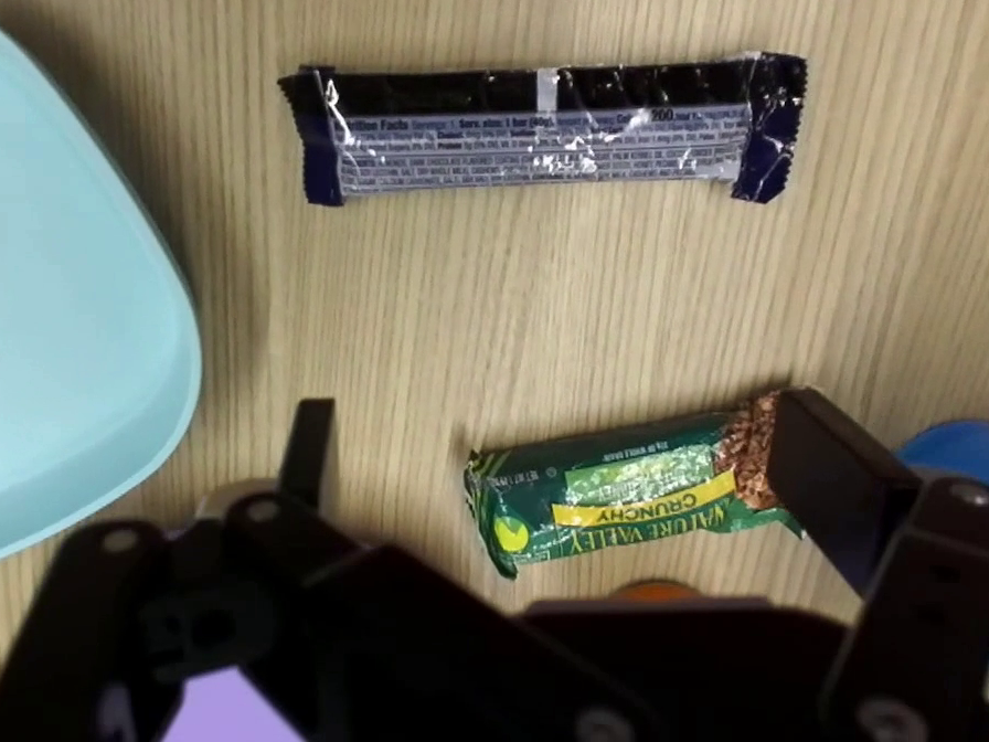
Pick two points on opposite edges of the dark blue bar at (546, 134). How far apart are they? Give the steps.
Physical size ≈ 15.9 cm
Endpoints: (301, 141), (799, 127)
Size in pixels = √((799 - 301)² + (141 - 127)²) = 498 px
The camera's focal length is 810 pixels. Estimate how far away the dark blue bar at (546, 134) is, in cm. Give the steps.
Depth = focal length × physical size / size in pixels = 810 × 15.9 / 498 = 25.9 cm
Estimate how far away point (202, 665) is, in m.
0.105
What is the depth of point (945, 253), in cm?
28.6
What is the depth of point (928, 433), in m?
0.308
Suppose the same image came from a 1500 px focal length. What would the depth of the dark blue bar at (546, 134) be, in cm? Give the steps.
Depth = focal length × physical size / size in pixels = 1500 × 15.9 / 498 = 47.9 cm
